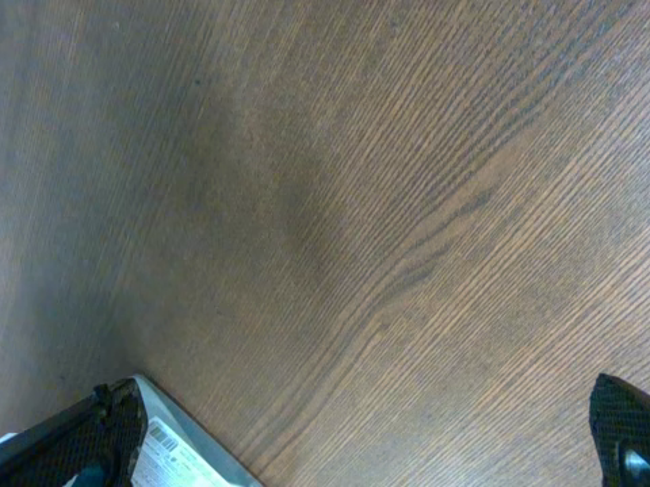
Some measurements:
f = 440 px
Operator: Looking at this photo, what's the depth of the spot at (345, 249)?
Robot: 26.1 centimeters
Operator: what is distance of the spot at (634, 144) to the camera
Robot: 18.7 centimeters
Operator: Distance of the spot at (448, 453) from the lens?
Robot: 26.6 centimeters
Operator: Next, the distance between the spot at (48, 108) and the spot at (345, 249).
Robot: 25.4 centimeters
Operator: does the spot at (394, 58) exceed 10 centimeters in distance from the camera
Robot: yes
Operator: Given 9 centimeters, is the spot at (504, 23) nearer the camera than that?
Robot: no
